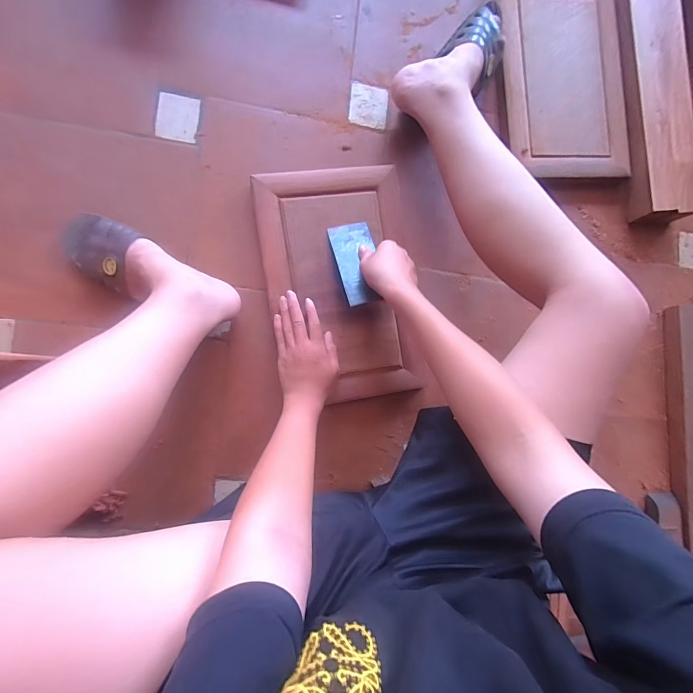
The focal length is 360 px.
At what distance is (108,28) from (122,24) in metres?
0.02

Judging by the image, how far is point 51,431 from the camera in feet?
0.92

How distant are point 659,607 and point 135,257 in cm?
60.3

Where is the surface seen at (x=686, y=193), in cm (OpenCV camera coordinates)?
(60.9, -27.3, 63.8)

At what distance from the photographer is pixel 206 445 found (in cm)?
57.0

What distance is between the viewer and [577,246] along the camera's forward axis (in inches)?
17.29

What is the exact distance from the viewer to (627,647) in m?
0.19

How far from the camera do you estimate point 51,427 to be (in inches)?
11.15

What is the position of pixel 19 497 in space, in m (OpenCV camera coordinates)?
(-0.224, 0.104, 0.252)

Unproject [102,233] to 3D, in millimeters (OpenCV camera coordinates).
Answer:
(-344, -159, 526)

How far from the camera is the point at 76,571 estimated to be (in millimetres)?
253

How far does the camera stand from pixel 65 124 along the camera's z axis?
57.1 centimetres

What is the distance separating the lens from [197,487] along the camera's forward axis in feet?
1.86

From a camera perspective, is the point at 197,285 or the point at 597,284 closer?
the point at 597,284

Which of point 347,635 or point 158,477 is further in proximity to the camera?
point 158,477

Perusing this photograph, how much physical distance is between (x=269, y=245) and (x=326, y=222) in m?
0.10

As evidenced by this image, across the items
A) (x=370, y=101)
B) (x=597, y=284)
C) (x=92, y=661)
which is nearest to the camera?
(x=92, y=661)

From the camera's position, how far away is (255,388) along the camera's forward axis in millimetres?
580

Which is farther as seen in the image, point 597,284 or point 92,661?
point 597,284

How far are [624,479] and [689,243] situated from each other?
0.48 m

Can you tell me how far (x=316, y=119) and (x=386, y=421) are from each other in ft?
1.72

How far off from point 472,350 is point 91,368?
0.37 meters

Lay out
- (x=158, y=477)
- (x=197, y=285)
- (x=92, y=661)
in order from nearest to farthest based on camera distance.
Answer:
(x=92, y=661) → (x=197, y=285) → (x=158, y=477)
